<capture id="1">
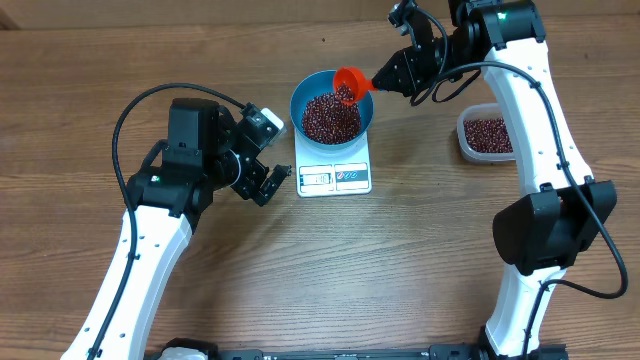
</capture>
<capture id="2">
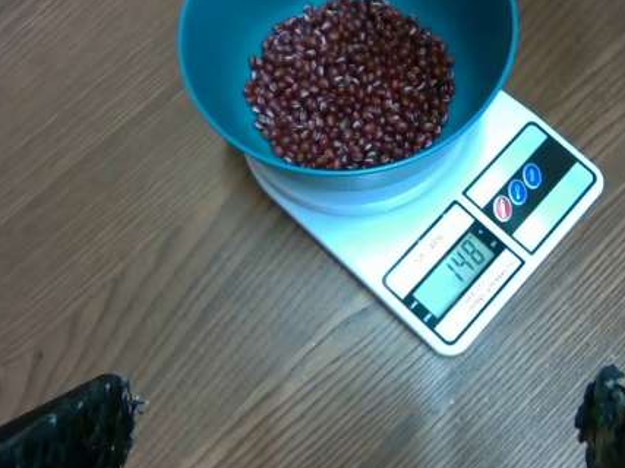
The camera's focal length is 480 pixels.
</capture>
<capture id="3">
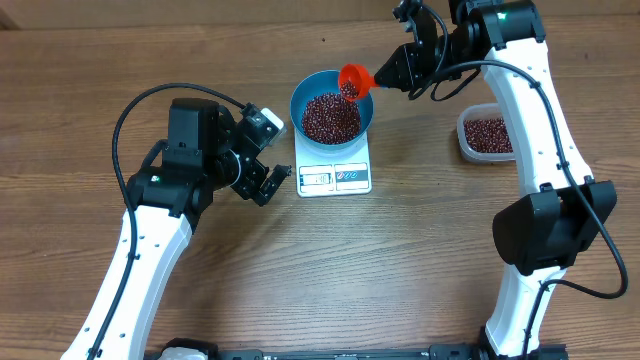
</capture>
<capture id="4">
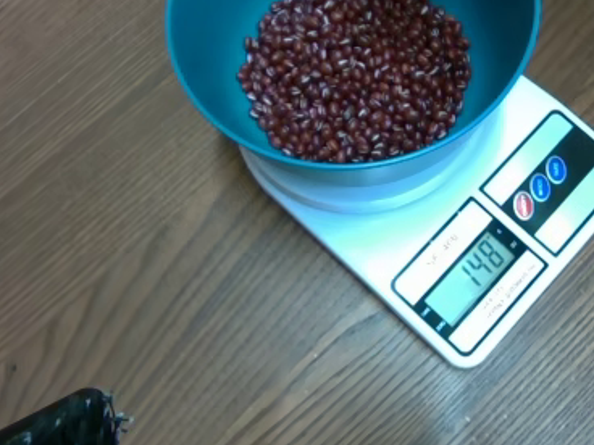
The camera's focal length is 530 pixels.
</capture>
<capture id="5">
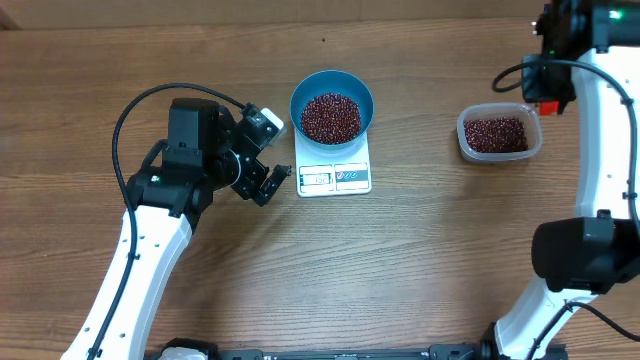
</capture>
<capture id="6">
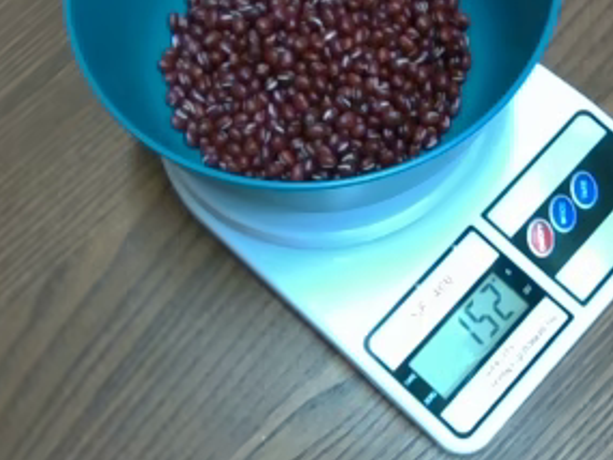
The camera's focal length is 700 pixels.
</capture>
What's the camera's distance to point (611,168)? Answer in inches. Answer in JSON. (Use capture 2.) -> {"estimate_in": 11.4}
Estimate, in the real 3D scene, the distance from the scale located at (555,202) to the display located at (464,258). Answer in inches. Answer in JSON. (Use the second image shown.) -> {"estimate_in": 2.6}
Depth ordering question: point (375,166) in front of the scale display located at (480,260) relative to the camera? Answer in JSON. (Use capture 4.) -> {"estimate": true}
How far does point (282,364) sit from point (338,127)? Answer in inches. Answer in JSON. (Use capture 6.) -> {"estimate_in": 4.0}
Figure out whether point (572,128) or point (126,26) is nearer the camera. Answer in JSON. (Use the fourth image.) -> {"estimate": "point (572,128)"}
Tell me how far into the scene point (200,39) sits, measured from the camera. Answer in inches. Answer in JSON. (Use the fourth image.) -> {"estimate_in": 10.6}
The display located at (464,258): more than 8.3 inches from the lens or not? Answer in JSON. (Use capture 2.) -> {"estimate": true}
